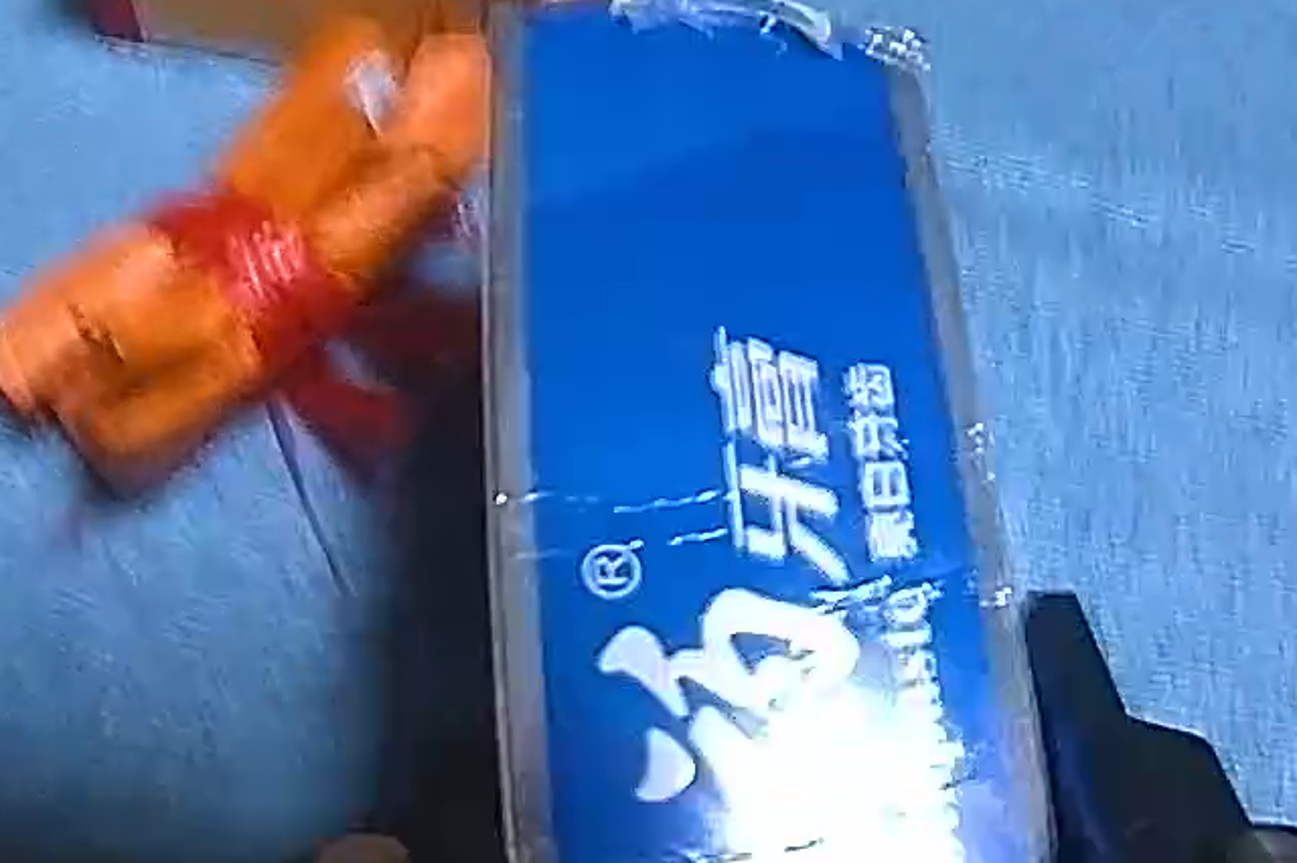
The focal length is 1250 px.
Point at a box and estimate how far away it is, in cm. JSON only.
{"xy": [760, 665], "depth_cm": 8.6}
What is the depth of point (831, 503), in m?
0.094
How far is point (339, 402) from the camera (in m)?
0.148
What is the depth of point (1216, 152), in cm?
19.2
